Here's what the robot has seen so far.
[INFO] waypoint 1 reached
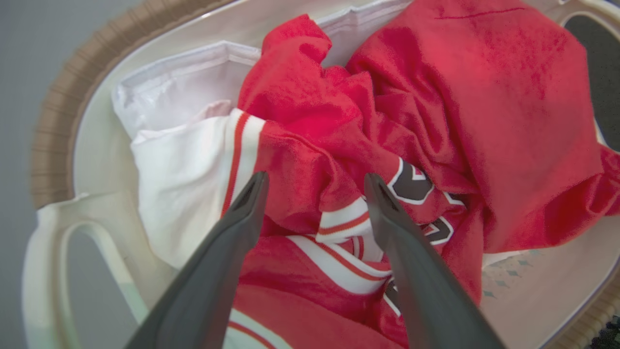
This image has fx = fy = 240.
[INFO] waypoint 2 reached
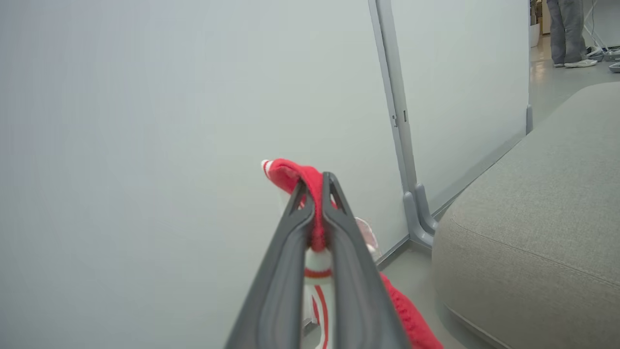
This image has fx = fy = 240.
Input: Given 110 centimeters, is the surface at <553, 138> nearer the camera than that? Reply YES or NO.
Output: YES
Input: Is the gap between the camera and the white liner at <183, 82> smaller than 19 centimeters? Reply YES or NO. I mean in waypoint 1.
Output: YES
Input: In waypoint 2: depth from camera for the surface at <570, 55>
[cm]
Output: 259.4 centimeters
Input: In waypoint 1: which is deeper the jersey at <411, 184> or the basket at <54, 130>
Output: the jersey
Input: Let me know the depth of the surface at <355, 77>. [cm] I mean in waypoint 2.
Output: 60.6 centimeters
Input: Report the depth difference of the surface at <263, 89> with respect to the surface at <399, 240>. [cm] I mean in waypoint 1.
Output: 4.0 centimeters
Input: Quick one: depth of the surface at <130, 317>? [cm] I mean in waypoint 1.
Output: 9.2 centimeters
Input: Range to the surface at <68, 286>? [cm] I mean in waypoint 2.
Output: 36.4 centimeters
